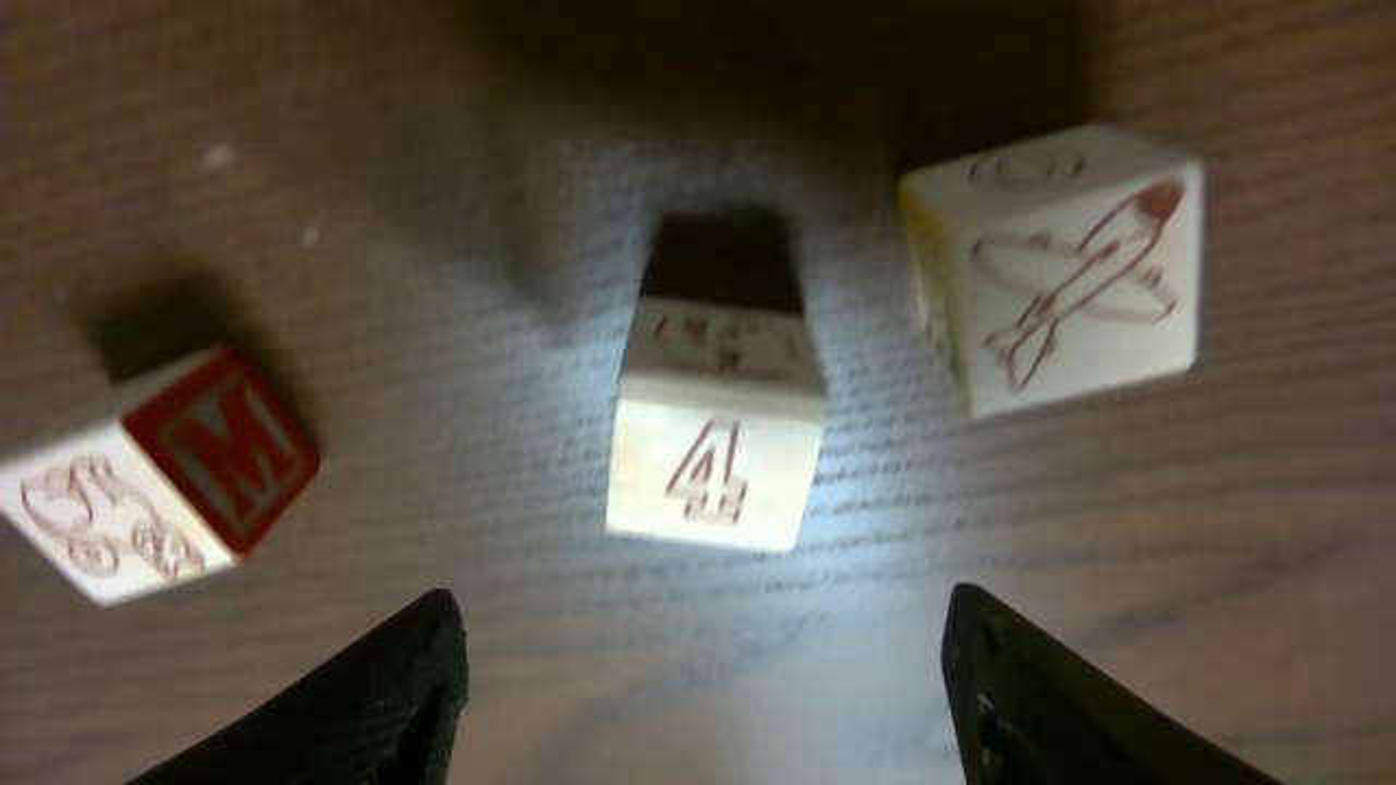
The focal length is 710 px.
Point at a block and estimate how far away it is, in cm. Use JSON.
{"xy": [1054, 221], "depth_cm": 8.7}
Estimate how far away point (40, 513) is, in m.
0.11
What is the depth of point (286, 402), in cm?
13.7
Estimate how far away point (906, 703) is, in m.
0.17
